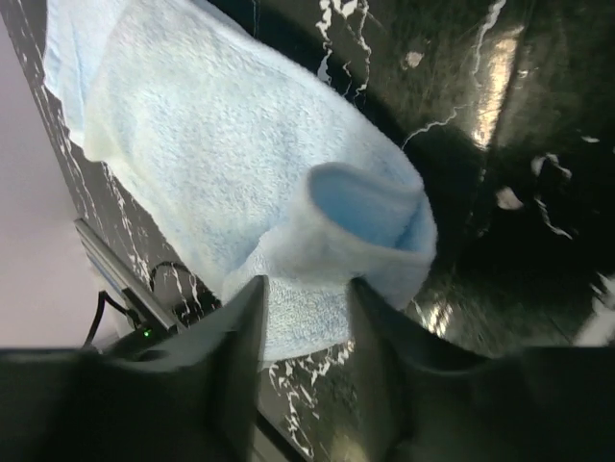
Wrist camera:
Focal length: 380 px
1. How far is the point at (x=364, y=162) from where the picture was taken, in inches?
about 4.9 inches
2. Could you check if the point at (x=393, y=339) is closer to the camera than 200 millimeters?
yes
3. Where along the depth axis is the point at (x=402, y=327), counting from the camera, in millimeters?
about 91 millimeters
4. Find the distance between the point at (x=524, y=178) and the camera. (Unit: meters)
about 0.101 meters
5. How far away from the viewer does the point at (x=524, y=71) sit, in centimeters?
about 9.1 centimeters
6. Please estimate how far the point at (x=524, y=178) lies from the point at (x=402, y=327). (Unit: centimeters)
about 5.3 centimeters
